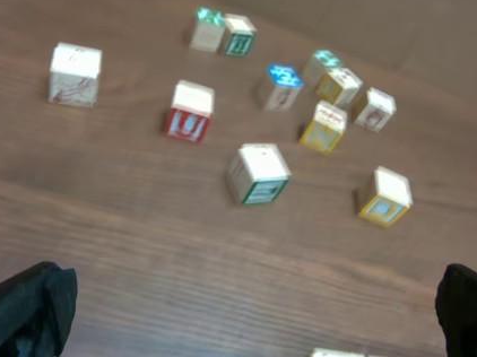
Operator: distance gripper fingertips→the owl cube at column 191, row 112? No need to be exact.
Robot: 19 cm.
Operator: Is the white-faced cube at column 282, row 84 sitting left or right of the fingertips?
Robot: Right.
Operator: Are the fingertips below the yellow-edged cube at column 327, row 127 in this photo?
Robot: Yes.
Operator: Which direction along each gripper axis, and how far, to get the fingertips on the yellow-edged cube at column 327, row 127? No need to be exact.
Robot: Right: 7 cm, then down: 5 cm, then forward: 23 cm.
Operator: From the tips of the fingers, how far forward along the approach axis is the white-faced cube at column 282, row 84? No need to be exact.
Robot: 27 cm.
